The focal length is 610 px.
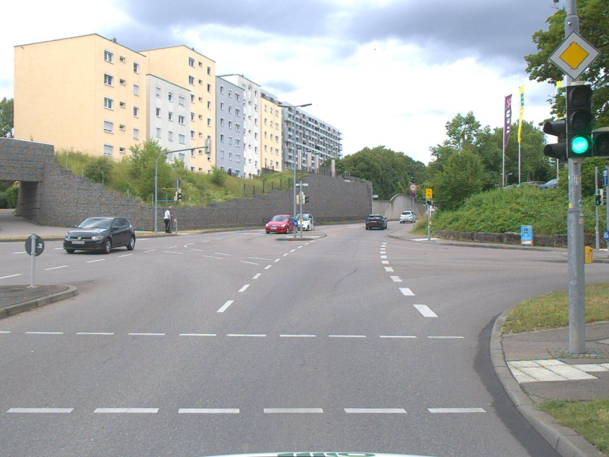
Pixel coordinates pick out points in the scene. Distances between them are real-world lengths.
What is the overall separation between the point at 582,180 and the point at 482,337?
34.5 m

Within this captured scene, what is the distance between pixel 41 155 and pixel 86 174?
13.0 feet

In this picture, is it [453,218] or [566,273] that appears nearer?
[566,273]

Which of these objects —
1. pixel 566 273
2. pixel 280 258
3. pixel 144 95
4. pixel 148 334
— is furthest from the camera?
pixel 144 95

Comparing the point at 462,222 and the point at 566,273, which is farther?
the point at 462,222

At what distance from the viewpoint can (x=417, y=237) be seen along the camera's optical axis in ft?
143

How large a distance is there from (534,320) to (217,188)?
2166 inches

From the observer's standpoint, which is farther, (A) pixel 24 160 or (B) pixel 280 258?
(A) pixel 24 160

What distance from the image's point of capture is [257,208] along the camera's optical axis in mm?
64411

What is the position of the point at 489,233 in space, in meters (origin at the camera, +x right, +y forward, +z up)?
(11.66, 38.90, -0.30)

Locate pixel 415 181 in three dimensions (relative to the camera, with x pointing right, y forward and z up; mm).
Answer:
(8715, 48269, 3493)

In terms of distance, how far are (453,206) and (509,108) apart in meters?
8.96

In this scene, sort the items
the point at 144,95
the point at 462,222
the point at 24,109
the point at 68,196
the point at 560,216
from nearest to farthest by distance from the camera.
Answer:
the point at 560,216 < the point at 462,222 < the point at 68,196 < the point at 24,109 < the point at 144,95

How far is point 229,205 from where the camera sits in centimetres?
5860

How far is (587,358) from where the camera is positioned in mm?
7002

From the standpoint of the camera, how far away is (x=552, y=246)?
35723 millimetres

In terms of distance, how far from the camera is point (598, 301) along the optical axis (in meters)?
10.4

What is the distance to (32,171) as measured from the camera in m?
47.8

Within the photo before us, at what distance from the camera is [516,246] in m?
35.3

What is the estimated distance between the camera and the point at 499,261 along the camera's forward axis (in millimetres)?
23779

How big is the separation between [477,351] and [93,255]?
1946cm

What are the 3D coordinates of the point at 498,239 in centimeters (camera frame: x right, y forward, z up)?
(1204, 3851, -65)

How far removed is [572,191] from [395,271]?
81.7 feet
